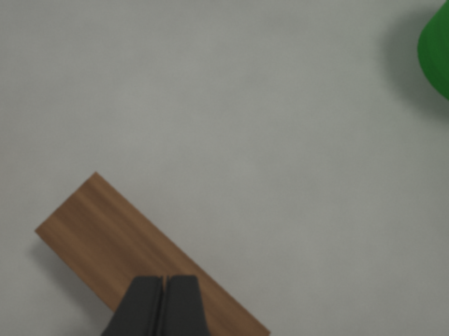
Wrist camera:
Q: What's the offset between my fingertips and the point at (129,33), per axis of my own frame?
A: Head 3.5 cm to the left, 11.2 cm up and 15.9 cm forward.
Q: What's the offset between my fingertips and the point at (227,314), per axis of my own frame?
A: Head 2.3 cm to the right, 2.8 cm down and 4.9 cm forward.
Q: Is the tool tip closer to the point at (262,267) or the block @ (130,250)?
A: Closer one's the block @ (130,250).
